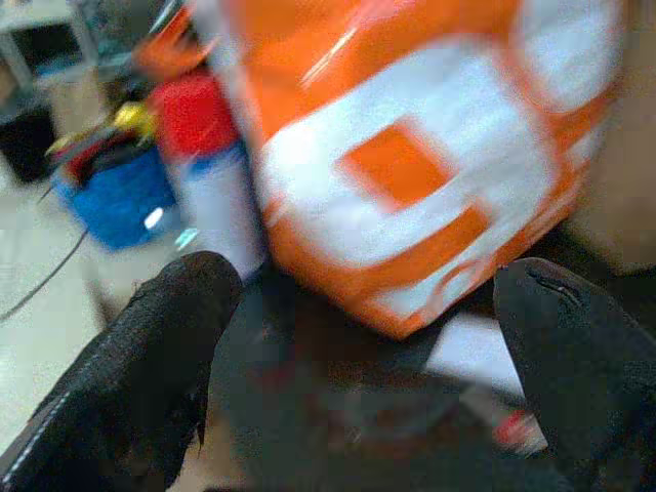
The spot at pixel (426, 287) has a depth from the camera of 0.340 metres.
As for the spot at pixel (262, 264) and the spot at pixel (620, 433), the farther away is the spot at pixel (262, 264).
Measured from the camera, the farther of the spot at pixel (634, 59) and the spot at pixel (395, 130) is the spot at pixel (634, 59).
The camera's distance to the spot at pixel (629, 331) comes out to 0.067 metres.
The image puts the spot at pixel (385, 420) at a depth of 0.306 metres.
